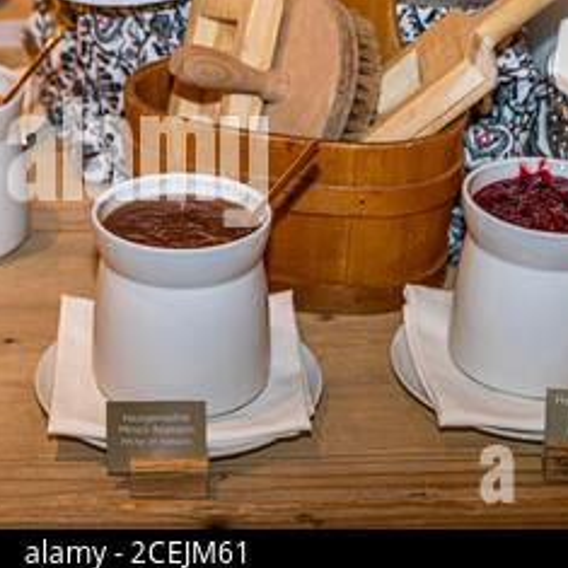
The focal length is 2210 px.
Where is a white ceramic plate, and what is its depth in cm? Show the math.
Position in the image: (213, 448)
Edge pixels: (37, 395), (317, 404)
Apparent size = √((317 - 37)² + (404 - 395)²) = 280 px
Physical size ≈ 19.2 cm
Depth = focal length · physical size / apparent size = 2210 · 19.2 / 280 = 151.5 cm
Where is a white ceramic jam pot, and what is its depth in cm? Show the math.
Position in the image: (540, 293)
Edge pixels: (537, 397), (547, 160)
Apparent size = √((547 - 537)² + (397 - 160)²) = 237 px
Physical size ≈ 15.6 cm
Depth = focal length · physical size / apparent size = 2210 · 15.6 / 237 = 145.5 cm
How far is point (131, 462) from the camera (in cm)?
141.0
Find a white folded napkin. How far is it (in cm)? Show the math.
Position in the image: (221, 431)
Edge pixels: (56, 378), (308, 392)
Apparent size = √((308 - 56)² + (392 - 378)²) = 252 px
Physical size ≈ 16.7 cm
Depth = focal length · physical size / apparent size = 2210 · 16.7 / 252 = 146.5 cm
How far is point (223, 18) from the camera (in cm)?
167.7
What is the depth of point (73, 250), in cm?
170.9
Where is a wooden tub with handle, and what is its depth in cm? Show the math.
Position in the image: (329, 206)
Edge pixels: (126, 117), (445, 254)
Apparent size = √((445 - 126)² + (254 - 117)²) = 347 px
Physical size ≈ 24.8 cm
Depth = focal length · physical size / apparent size = 2210 · 24.8 / 347 = 157.9 cm
